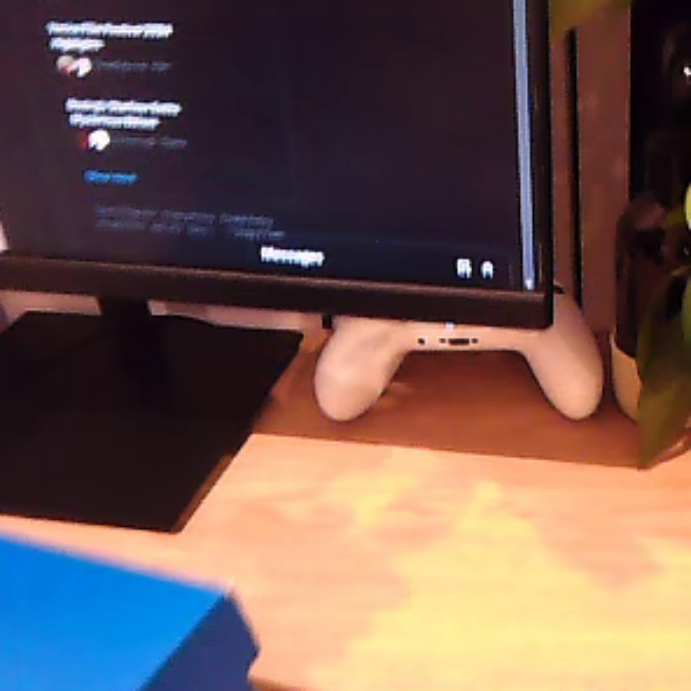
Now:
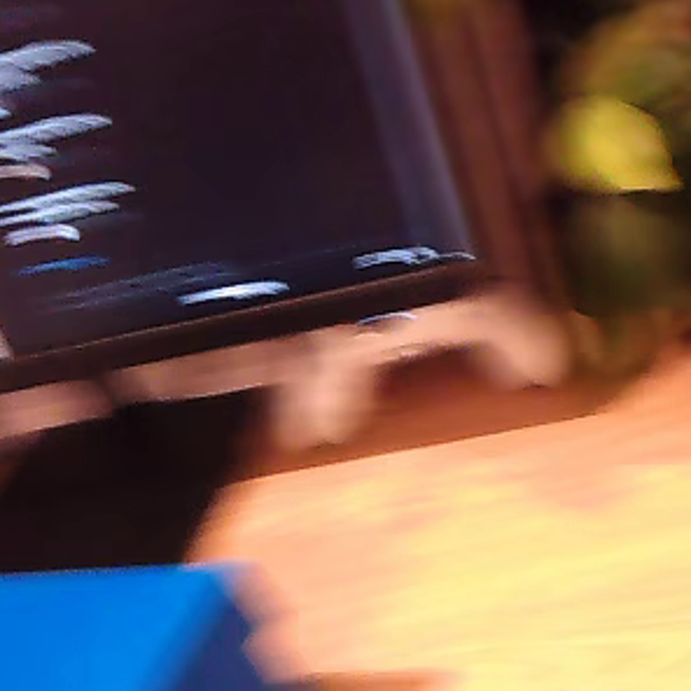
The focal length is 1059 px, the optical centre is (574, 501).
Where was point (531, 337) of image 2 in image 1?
[576, 366]
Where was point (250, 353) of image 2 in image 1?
hidden
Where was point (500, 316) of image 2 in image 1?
[551, 336]
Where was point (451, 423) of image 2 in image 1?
[470, 433]
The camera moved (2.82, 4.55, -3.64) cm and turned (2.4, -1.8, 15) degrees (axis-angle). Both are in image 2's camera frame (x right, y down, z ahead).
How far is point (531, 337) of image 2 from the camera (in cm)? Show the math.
In image 1: (576, 366)
Lens distortion: small
With the camera's turn undone = (576, 366) rotated by (-2.4, 1.8, -15) degrees = (580, 410)
Parallax in y = 410 - 337 = 73 px
Pixels from centre = 410 - 501 = -91 px
Depth = (focal length * move down - pixels from centre * move ahead) / parallax = (1059 * 4.55 - (-91) * (-3.64)) / 73 = (4818.45 - 331.24) / 73 = 4487.21 / 73 = 61.5 cm
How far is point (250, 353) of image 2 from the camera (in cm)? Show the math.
In image 1: hidden, so can't triangulate
Estimated depth ~ 69.6 cm
